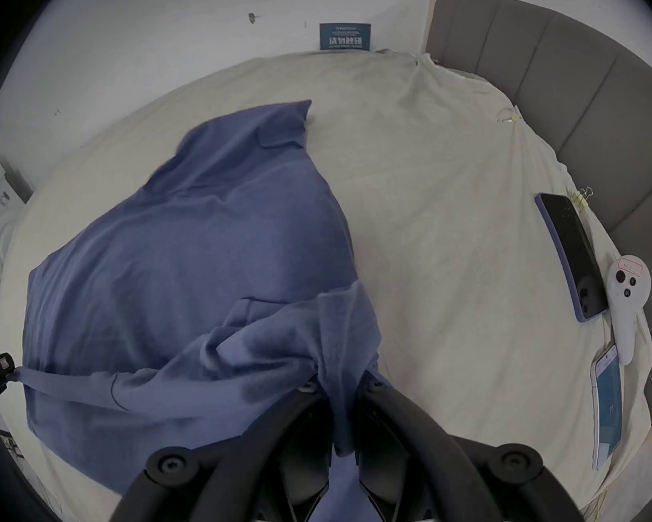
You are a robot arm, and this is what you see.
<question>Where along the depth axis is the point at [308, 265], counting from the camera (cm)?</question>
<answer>Approximately 15.7 cm.</answer>
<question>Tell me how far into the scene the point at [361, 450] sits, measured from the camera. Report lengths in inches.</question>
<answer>Its depth is about 2.9 in.</answer>
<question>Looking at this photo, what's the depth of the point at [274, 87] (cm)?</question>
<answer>The point at [274, 87] sits about 36.0 cm away.</answer>
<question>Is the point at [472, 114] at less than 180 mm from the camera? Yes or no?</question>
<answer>No</answer>
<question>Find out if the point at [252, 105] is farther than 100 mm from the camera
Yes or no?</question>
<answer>Yes</answer>
